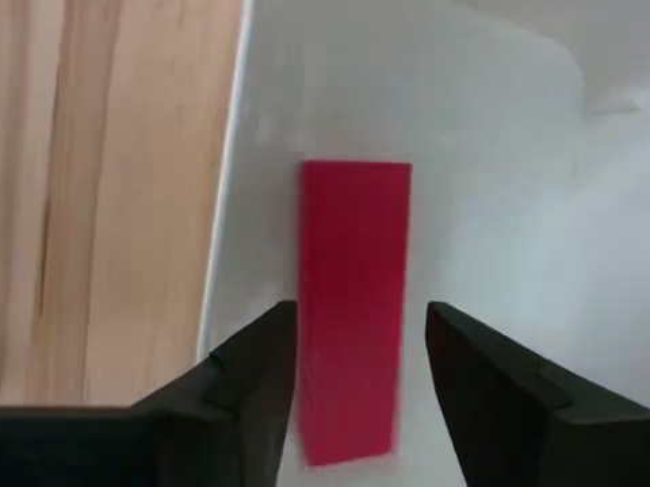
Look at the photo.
In camera coordinates, the red block located at (354, 305) has a depth of 12.0 cm.
The z-distance from the camera to pixel (309, 333) is 11.7 cm.
The estimated depth of pixel (547, 206) from the camera is 16.0 cm.
In this image, the depth of pixel (53, 49) is roughly 10.8 cm.
